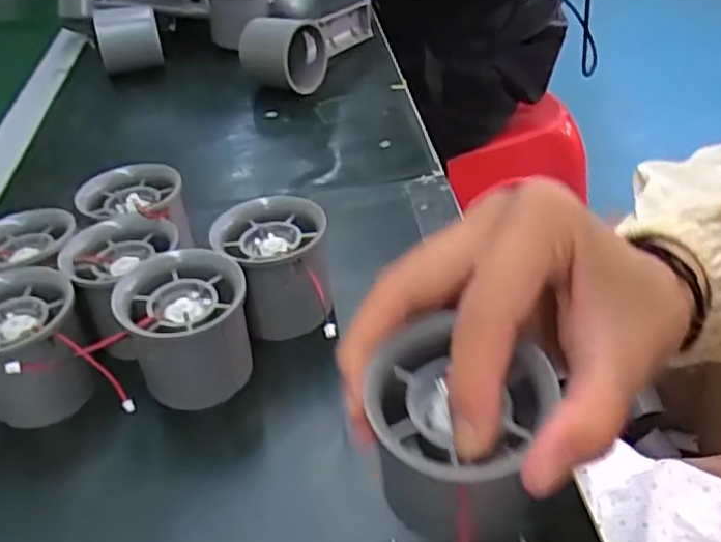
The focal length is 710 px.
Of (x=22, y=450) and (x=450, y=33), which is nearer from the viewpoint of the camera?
(x=22, y=450)

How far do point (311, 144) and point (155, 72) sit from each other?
21.1 cm

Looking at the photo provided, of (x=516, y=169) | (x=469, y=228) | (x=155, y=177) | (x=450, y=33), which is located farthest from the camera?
(x=516, y=169)

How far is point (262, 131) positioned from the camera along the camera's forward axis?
0.555m

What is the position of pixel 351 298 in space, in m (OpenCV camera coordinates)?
(-0.005, 0.015, 0.381)

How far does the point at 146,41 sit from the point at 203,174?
210 millimetres

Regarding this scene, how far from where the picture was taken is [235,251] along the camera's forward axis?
0.350m

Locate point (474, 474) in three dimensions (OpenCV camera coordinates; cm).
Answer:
(3.1, 5.5, 19.3)

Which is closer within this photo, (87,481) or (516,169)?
(87,481)

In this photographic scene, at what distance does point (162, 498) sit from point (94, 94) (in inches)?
17.92

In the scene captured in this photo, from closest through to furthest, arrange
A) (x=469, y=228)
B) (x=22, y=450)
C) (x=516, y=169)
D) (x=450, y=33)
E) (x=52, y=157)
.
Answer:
(x=469, y=228) < (x=22, y=450) < (x=52, y=157) < (x=450, y=33) < (x=516, y=169)

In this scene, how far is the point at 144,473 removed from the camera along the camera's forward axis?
303 mm

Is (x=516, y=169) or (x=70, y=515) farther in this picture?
(x=516, y=169)

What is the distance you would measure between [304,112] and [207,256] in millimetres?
271

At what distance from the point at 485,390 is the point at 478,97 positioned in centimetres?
88.3

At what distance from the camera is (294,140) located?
53.7 centimetres

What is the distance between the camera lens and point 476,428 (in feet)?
0.649

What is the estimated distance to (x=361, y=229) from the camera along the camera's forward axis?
0.434m

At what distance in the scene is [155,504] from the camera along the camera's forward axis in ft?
0.945

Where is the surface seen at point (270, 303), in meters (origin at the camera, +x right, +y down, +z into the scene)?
(-0.044, 0.016, 0.347)

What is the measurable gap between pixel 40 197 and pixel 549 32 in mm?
762

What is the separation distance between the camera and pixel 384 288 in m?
0.222

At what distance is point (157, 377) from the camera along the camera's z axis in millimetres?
330
